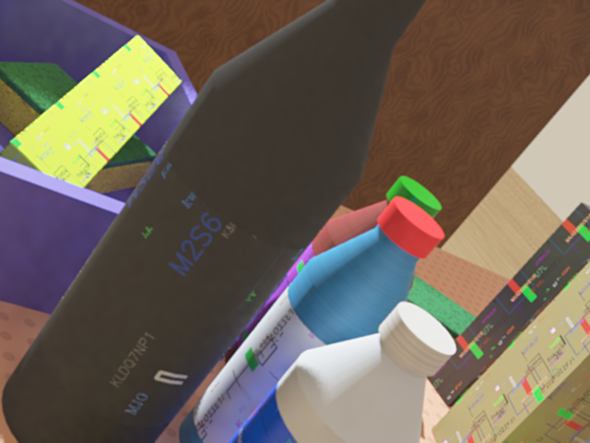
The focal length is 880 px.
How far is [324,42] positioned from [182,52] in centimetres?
74.8

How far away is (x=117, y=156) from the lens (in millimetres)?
614

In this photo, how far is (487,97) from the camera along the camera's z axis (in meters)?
1.262

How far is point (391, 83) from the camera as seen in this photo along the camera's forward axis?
1.190 meters

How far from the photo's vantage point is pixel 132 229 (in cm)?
36.4

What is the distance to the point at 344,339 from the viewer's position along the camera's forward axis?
0.418m

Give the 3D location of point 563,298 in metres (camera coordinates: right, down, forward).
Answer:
(0.183, 0.052, 0.601)

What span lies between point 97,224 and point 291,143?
0.548 ft

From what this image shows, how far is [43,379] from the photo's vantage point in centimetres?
38.9

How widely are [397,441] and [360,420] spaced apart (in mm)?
19

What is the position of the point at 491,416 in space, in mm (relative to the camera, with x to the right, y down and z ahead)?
(135, 134, 606)

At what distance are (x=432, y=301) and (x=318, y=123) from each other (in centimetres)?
48.4

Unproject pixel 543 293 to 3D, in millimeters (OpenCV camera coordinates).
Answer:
(187, 55, 667)

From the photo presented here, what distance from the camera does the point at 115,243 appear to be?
370mm

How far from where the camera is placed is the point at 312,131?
1.095 ft

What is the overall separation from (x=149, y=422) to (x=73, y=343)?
5.0cm

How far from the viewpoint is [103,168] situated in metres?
0.596
